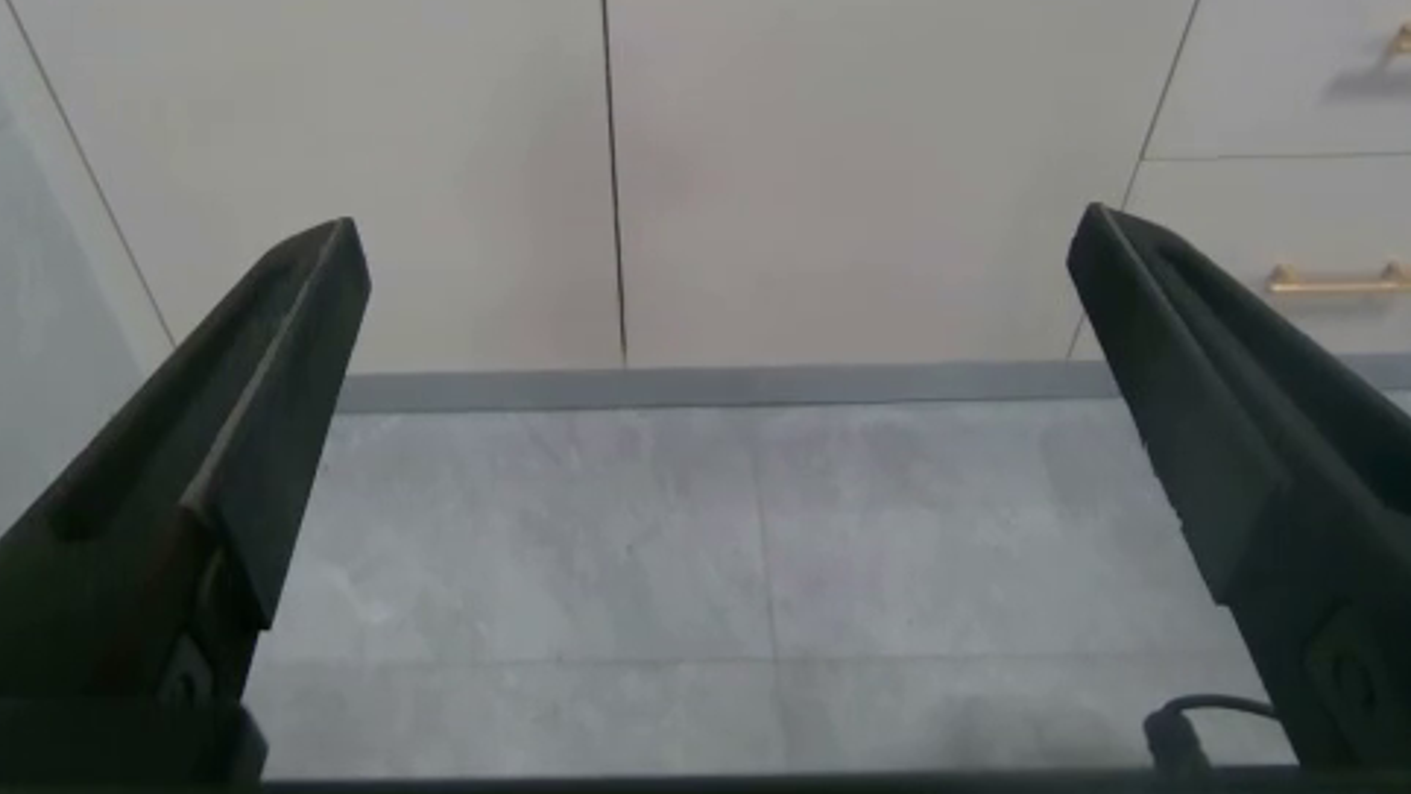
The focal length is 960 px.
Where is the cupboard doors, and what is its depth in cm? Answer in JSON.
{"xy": [894, 42], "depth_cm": 70.1}
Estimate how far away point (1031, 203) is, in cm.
80.1
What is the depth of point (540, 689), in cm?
80.4
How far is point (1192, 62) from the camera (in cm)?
71.6
